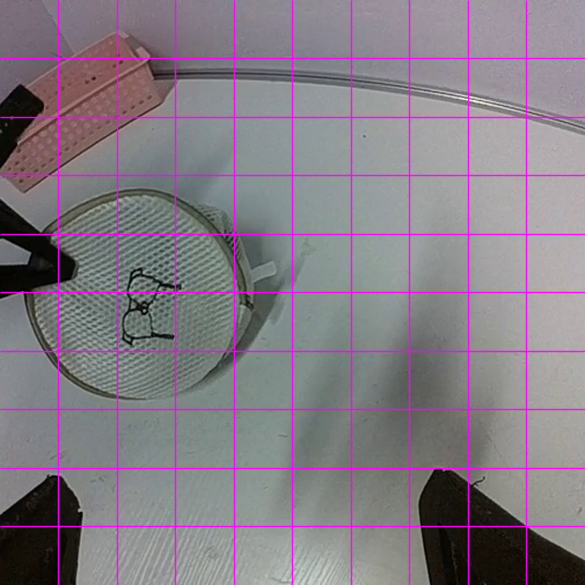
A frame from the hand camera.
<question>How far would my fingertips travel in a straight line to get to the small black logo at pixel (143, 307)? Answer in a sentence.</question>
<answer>The separation between the fingertips and the small black logo at pixel (143, 307) measures 0.221 m.</answer>
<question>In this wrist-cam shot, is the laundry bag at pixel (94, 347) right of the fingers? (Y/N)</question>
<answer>N</answer>
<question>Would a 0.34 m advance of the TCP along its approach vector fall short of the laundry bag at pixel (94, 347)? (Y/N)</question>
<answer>N</answer>
